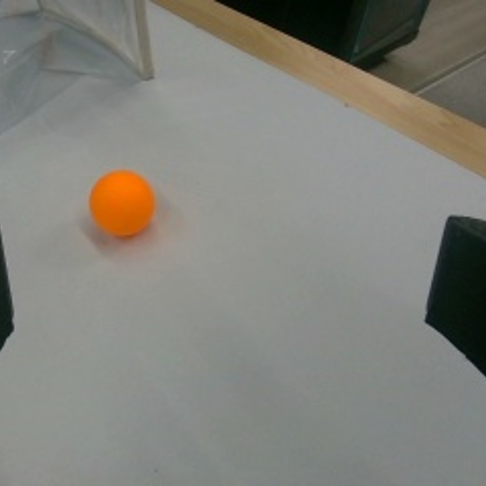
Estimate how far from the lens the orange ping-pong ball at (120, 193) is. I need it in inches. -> The depth is 10.2 inches.
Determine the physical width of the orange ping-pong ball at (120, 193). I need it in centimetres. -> I'd estimate 3.9 centimetres.
